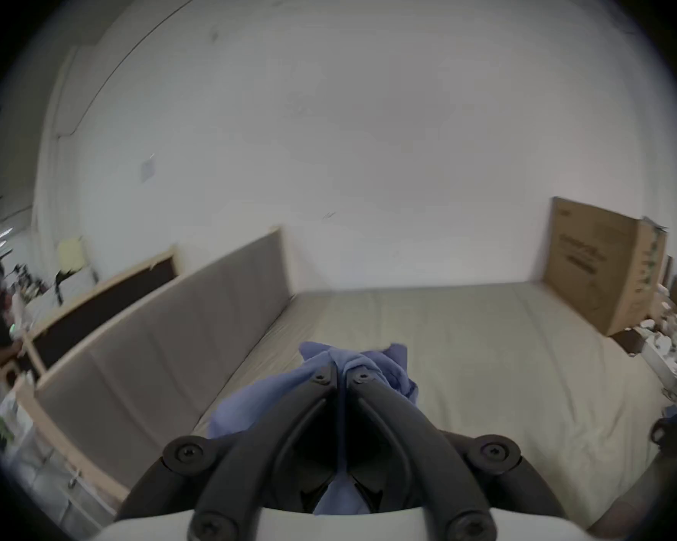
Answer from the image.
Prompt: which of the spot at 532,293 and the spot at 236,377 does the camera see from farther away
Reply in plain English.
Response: Between the spot at 532,293 and the spot at 236,377, the more distant from the lens is the spot at 532,293.

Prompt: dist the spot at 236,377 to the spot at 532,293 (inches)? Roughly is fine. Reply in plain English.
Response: As the crow flies, the spot at 236,377 to the spot at 532,293 is 57 inches.

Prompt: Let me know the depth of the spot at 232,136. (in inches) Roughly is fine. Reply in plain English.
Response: From the lens, the spot at 232,136 is about 38 inches away.

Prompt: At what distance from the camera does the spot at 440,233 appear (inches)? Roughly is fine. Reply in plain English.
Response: Relative to the camera, the spot at 440,233 sits at a depth of 39 inches.

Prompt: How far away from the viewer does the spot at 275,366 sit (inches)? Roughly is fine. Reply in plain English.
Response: The depth at the spot at 275,366 is 27 inches.

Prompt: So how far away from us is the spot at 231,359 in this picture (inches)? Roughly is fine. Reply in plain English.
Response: The distance from the camera to the spot at 231,359 is 26 inches.

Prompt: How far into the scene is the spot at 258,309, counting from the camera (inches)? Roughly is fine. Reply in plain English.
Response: Along the camera's viewing axis, the spot at 258,309 is 34 inches out.

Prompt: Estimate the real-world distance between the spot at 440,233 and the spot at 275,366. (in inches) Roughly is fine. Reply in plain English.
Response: From the spot at 440,233 to the spot at 275,366 it is 37 inches.

